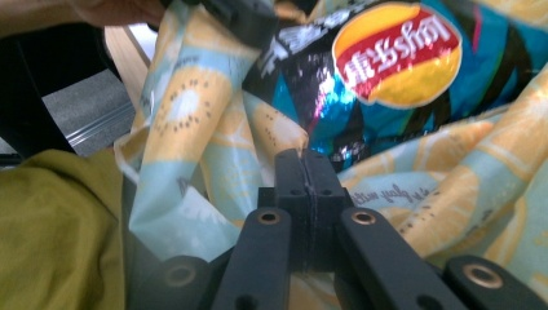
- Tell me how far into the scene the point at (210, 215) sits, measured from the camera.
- roughly 0.090 m
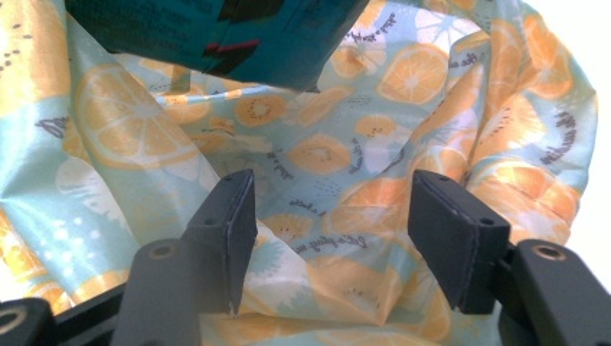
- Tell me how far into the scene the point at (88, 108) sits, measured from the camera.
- roughly 0.084 m
